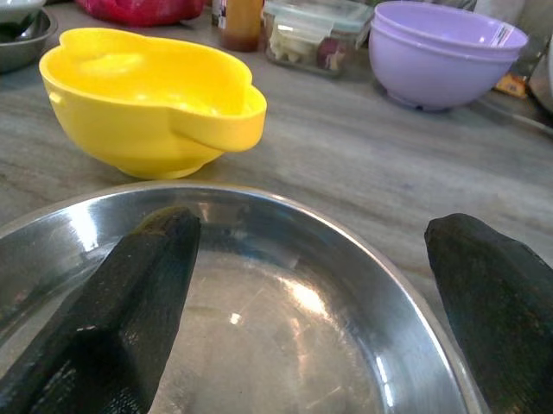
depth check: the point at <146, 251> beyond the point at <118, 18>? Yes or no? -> No
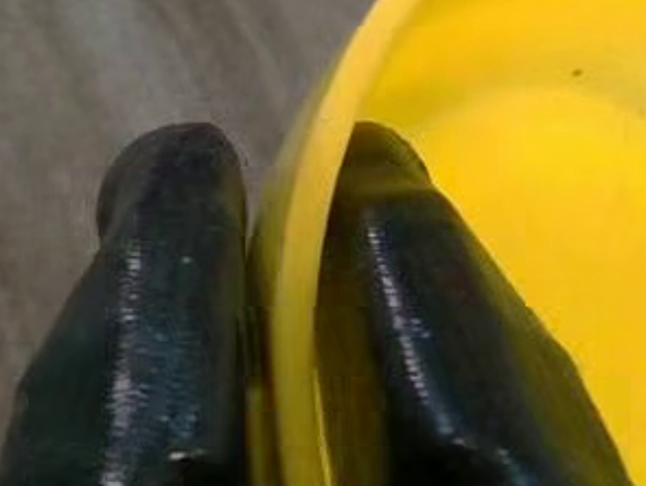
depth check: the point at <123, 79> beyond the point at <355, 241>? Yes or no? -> Yes
